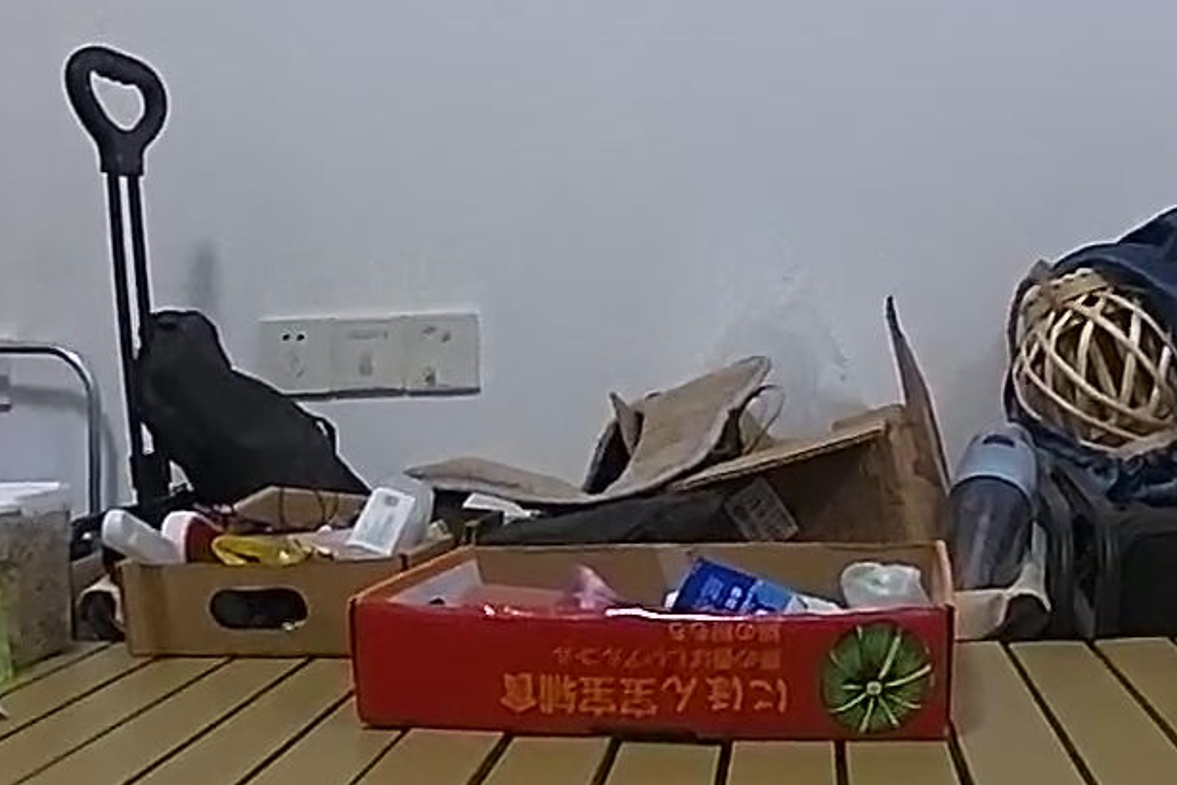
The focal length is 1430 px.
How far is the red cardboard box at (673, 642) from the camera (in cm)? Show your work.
Actual span ≈ 31.6 cm
Endpoints: (351, 642), (950, 642)
Span in the image = 950 - 351 = 599 px
Distance from the camera = focal length * actual span / span in the image = 1430 * 31.6 / 599 = 75.4 cm
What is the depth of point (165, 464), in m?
1.372
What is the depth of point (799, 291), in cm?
148.2
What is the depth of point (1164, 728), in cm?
69.4
